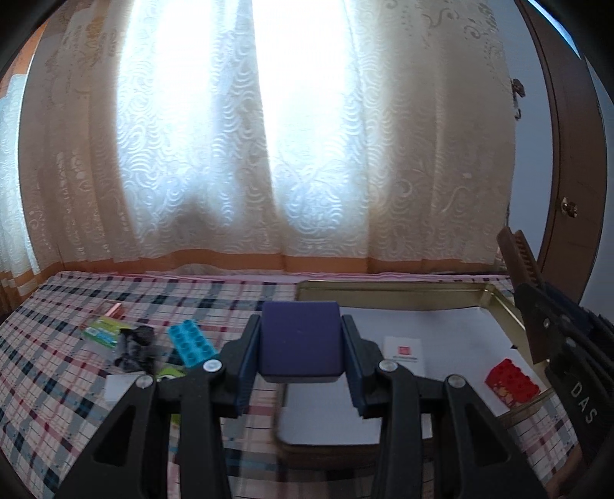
Between pixel [207, 334] and pixel [194, 217], the nearer to the camera turns out to be pixel [207, 334].
Along the camera's viewing axis, pixel [151, 312] is 29 cm out.
In the comparison between pixel [286, 141] and pixel [315, 224], the closer to the camera is pixel [286, 141].
The range from the camera to pixel [131, 167] is 29 cm.
The distance between the lens and pixel [230, 108] is 27 cm.
